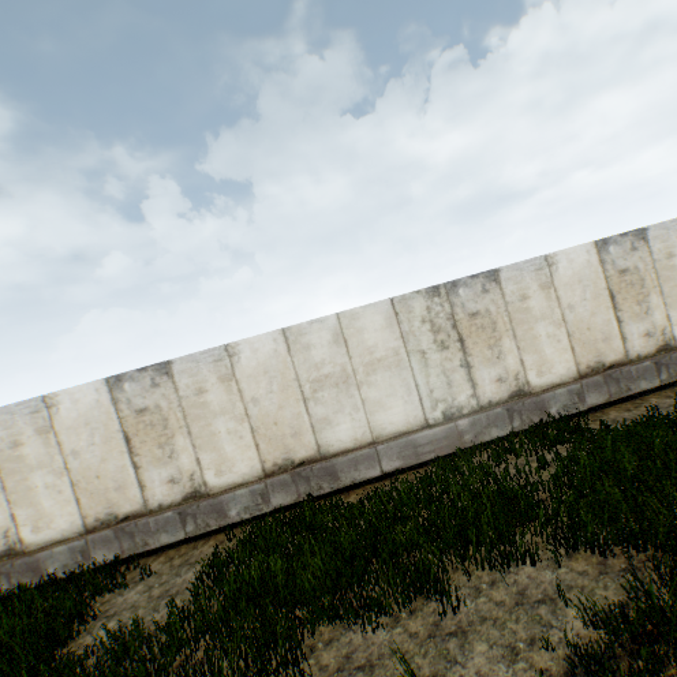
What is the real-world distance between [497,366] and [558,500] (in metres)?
3.93

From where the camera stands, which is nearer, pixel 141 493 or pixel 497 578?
pixel 497 578

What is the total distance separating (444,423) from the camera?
31.0 feet

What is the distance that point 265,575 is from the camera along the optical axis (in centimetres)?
620

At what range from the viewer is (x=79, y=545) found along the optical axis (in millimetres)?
9291

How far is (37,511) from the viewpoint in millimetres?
9314

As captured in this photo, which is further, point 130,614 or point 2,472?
point 2,472

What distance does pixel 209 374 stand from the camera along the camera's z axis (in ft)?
30.8

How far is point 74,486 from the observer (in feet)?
30.6

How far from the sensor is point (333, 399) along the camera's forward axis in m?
9.43

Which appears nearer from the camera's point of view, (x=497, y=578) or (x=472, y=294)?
(x=497, y=578)

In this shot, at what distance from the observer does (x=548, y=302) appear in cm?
953

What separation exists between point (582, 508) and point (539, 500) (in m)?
0.54

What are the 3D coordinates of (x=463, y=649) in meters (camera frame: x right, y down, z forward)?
(1.24, 3.06, 4.22)

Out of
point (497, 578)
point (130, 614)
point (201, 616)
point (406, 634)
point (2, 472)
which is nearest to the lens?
point (406, 634)

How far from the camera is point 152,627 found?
6577mm

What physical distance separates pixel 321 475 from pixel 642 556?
607 cm

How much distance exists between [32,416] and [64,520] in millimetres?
2196

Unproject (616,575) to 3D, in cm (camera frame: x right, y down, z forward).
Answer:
(301, 256, 448)

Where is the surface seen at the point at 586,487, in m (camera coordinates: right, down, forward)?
(3.66, 2.20, 6.15)

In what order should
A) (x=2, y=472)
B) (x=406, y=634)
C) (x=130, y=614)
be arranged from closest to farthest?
(x=406, y=634) → (x=130, y=614) → (x=2, y=472)

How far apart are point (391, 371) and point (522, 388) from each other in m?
3.00

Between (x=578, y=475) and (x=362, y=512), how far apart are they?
3.63 metres
